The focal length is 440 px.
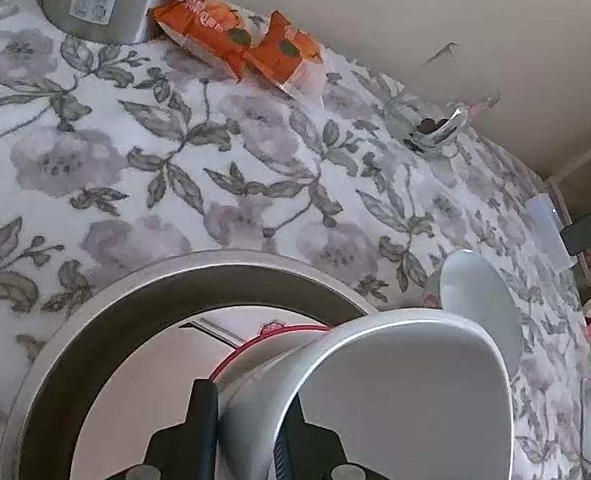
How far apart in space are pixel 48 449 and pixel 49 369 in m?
0.032

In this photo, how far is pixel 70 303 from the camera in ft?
0.714

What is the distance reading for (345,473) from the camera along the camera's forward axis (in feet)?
0.248

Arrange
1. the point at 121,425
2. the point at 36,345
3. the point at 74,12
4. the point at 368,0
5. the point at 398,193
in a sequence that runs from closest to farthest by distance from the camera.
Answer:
the point at 121,425 → the point at 36,345 → the point at 74,12 → the point at 398,193 → the point at 368,0

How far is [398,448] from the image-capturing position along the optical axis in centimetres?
15.6

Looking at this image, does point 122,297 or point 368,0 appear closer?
point 122,297

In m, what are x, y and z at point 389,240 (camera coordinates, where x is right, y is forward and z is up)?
(0.081, 0.372, 0.001)

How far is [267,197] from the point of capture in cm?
32.9

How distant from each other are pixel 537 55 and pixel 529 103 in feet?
0.303

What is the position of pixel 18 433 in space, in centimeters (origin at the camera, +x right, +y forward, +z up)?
(-10.1, 12.8, -7.1)

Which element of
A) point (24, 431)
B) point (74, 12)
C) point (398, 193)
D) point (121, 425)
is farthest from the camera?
point (398, 193)

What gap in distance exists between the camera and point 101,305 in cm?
16.9

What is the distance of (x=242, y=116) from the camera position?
35.5cm

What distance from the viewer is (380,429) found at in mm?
156

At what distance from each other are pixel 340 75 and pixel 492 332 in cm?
31.5

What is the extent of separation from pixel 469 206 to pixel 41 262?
44.3 cm

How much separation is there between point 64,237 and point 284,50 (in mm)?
251

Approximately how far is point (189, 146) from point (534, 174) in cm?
61.6

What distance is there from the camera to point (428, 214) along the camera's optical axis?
1.413ft

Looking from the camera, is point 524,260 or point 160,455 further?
point 524,260

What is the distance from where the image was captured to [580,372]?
19.32 inches

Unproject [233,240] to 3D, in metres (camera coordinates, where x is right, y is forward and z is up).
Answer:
(-0.042, 0.296, 0.000)

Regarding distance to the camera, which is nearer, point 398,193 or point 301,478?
point 301,478
